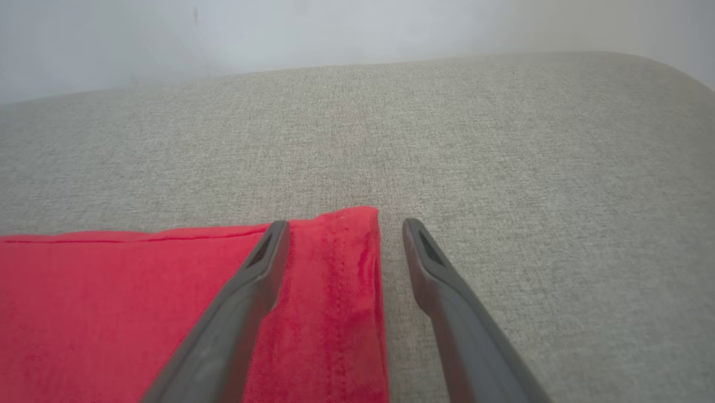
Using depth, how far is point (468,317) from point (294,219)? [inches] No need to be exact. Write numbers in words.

Three inches

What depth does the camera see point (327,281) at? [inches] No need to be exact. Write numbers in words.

Four inches

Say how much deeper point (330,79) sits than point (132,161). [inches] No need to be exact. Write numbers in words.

Two inches

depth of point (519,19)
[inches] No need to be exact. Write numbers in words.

Thirteen inches

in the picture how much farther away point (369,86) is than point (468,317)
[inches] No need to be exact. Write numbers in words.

Five inches

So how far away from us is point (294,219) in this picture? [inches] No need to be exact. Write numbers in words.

Five inches

